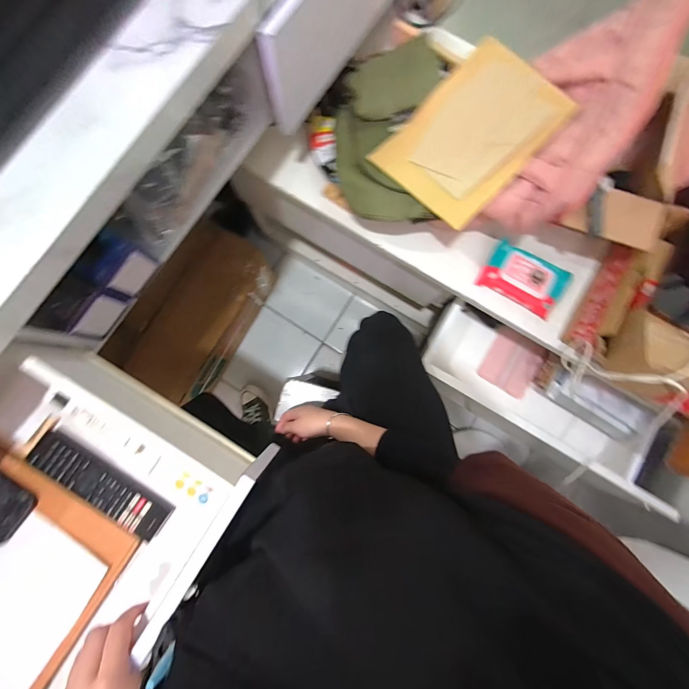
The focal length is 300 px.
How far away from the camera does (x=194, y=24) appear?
0.32 meters

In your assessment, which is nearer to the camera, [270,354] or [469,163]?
[469,163]

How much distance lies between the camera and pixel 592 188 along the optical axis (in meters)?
0.46

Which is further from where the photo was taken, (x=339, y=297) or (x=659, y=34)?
(x=339, y=297)

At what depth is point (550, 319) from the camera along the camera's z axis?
1.937ft

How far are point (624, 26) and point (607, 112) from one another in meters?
0.13

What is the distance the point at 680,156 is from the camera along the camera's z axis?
0.49m

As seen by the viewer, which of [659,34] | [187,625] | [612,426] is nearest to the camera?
[187,625]

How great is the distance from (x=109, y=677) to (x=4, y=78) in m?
0.53

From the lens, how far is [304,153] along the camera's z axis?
620 mm

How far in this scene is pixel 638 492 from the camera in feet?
1.97

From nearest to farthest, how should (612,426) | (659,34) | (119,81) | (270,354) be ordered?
(119,81) → (659,34) → (612,426) → (270,354)

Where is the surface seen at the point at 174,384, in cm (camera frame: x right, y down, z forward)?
(-47.8, 11.2, 85.3)

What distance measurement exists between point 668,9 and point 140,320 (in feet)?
3.57

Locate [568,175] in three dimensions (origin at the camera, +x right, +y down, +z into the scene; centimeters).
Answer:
(33.4, -25.2, 45.4)

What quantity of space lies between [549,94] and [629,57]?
0.369 feet

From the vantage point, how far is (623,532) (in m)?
0.62

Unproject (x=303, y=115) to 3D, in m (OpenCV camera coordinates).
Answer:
(-0.068, -0.381, 0.507)

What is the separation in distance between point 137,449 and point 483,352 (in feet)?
2.31

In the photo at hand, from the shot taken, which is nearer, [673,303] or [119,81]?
[119,81]

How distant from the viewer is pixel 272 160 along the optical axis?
627 mm

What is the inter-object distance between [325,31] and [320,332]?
87.2 centimetres

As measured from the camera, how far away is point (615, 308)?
1.656ft
